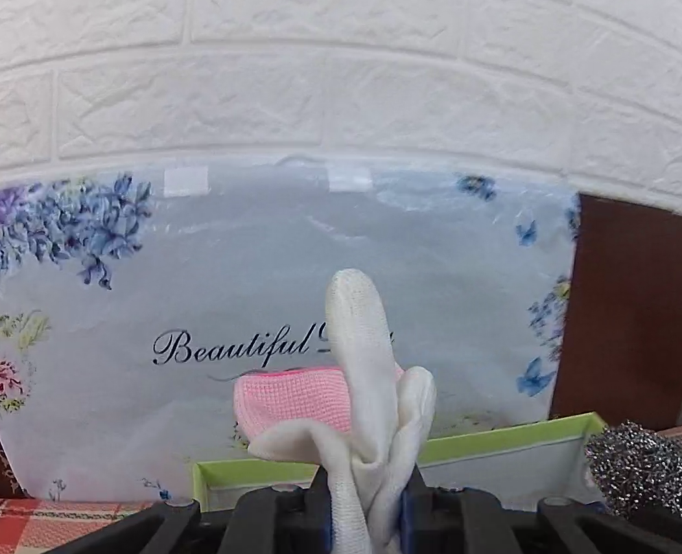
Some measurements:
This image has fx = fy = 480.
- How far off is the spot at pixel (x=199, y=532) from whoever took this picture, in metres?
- approx. 0.084 m
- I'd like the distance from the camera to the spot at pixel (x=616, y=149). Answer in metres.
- approx. 0.365 m
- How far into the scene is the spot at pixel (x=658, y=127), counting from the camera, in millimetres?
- approx. 366 mm
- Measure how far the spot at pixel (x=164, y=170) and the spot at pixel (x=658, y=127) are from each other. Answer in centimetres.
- approx. 41.9 cm
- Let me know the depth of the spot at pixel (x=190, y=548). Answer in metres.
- approx. 0.080 m
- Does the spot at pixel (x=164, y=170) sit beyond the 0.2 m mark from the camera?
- yep
